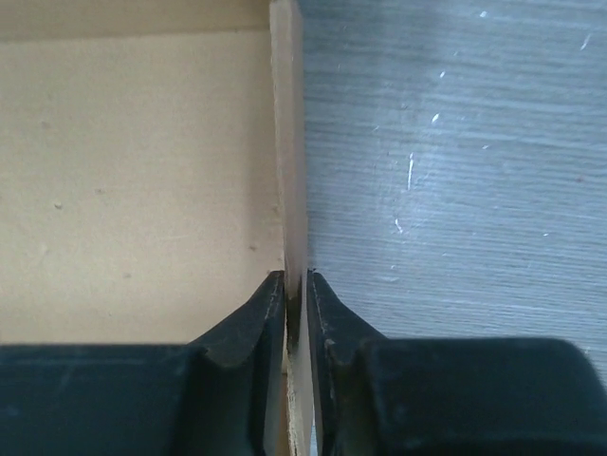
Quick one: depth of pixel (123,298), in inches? 7.9
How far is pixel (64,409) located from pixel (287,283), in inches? 4.1
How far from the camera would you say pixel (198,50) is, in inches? 6.0
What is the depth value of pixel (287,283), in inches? 5.3
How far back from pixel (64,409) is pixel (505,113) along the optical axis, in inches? 5.0
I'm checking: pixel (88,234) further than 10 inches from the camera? no
